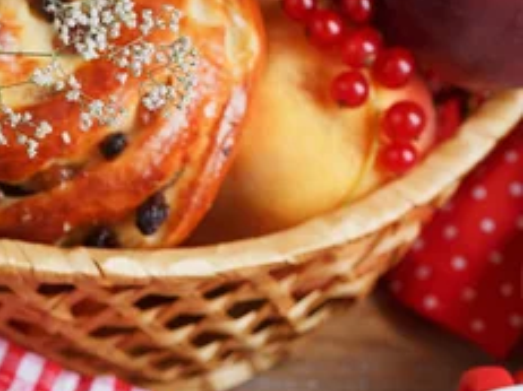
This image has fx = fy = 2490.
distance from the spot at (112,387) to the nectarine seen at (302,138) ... 8.5 cm
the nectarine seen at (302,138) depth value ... 67.8 cm
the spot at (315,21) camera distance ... 67.9 cm
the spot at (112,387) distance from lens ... 68.9 cm
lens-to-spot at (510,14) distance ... 66.1 cm
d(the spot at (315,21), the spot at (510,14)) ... 5.3 cm
